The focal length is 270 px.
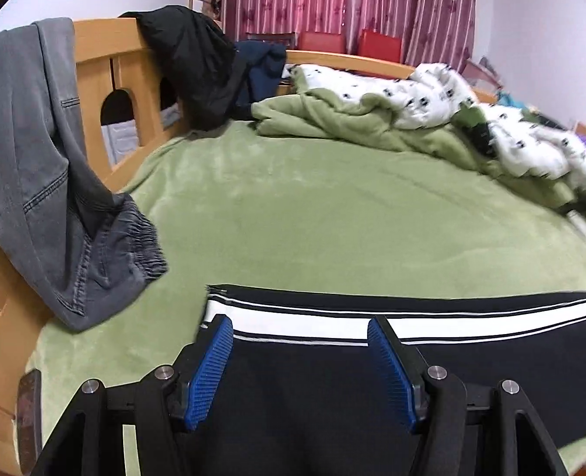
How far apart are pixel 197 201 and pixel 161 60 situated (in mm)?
403

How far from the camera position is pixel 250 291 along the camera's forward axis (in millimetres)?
313

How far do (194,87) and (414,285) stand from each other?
69.3 centimetres

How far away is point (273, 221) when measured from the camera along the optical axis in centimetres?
44.7

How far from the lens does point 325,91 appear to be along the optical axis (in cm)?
72.1

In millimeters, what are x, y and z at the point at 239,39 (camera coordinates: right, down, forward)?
(-462, -1683, 1796)

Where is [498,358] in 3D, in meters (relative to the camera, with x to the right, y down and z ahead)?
(0.257, 0.147, 0.239)

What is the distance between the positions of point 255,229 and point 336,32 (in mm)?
2171

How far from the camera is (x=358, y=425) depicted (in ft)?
0.67

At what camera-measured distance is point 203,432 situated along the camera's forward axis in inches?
7.47

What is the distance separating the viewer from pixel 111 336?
0.833ft

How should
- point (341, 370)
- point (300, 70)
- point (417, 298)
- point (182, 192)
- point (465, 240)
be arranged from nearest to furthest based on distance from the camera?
point (341, 370)
point (417, 298)
point (465, 240)
point (182, 192)
point (300, 70)

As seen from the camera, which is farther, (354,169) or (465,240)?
(354,169)

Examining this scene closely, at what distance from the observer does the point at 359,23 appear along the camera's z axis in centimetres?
165.5

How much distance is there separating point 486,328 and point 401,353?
0.990ft

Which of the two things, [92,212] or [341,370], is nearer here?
[341,370]

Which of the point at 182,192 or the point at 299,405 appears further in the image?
the point at 182,192

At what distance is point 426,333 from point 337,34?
7.444 feet

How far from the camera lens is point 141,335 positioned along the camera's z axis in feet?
0.87

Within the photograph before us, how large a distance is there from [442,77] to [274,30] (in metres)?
1.75

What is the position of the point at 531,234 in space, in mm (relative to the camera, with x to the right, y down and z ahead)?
(596, -19, 479)

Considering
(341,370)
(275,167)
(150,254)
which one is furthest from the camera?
(275,167)

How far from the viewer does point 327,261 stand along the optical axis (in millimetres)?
380
